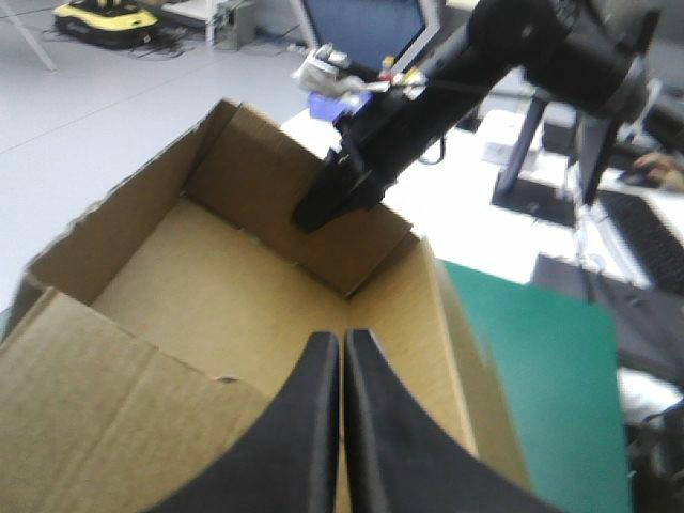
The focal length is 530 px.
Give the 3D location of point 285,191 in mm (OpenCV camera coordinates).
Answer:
(-45, -34, 470)

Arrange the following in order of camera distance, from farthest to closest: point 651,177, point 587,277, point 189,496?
point 651,177 → point 587,277 → point 189,496

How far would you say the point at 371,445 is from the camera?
74 mm

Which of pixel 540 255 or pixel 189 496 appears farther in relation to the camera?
pixel 540 255

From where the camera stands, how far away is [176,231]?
0.437 m

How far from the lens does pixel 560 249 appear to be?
100.8 centimetres

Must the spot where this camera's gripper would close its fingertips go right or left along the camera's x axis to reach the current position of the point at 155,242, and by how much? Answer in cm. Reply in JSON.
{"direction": "left", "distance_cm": 14.2}

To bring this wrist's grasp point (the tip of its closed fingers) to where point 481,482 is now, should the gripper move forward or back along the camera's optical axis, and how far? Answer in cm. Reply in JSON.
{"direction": "back", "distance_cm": 5.6}

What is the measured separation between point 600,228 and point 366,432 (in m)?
1.160

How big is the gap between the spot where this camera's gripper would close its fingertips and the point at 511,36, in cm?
32.8

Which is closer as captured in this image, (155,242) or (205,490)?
(205,490)

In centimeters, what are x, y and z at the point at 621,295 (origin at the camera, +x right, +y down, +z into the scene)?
(47.7, 11.1, 89.5)

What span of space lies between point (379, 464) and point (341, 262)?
442 mm

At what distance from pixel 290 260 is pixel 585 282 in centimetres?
61.7

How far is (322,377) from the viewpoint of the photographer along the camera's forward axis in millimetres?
93

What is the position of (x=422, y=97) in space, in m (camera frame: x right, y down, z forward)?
(0.065, -0.101, 0.404)

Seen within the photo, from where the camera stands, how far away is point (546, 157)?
1.373 metres

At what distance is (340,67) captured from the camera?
395 mm

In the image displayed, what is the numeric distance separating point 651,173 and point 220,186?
1.280 meters

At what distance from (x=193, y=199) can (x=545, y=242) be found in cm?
75.9

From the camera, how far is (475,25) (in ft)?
1.253

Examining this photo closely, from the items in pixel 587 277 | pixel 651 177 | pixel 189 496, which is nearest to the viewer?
pixel 189 496

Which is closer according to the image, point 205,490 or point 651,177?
point 205,490

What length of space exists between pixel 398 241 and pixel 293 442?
423 mm

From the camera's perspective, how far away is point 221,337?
391 mm

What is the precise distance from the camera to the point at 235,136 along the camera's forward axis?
0.444m

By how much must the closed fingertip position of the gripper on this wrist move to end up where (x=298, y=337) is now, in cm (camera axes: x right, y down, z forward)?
(-3.4, 6.0, 32.7)
